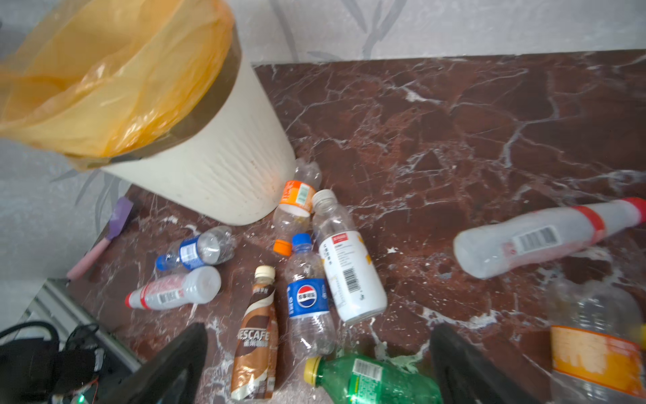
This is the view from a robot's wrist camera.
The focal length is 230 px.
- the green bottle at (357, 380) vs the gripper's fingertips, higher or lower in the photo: Lower.
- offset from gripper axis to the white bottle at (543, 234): 25.4 centimeters right / 5.5 centimeters down.
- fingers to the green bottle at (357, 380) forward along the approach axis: 8.2 centimeters.
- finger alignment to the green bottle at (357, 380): 4.6 centimeters right / 19.1 centimeters down.
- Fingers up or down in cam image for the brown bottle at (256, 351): Down.
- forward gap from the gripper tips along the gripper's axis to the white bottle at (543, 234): 15.2 centimeters.
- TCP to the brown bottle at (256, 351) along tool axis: 12.7 centimeters.
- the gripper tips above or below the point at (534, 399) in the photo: Above.
